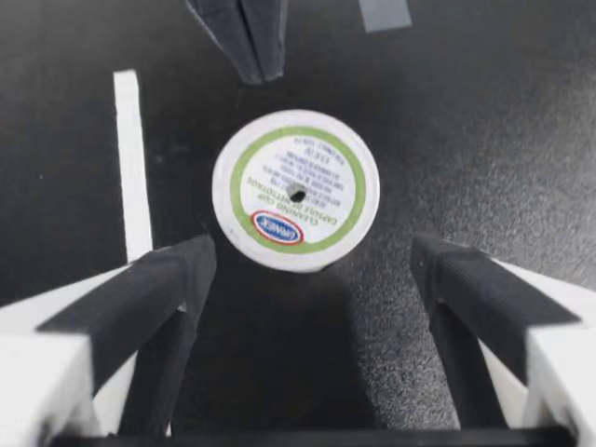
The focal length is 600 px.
Q1. Give me the range from the camera to the surface at <491, 45>. Answer in cm. A rough figure will do.
A1. Estimated at 24 centimetres.

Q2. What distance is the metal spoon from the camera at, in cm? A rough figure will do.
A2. The camera can't see the metal spoon from here.

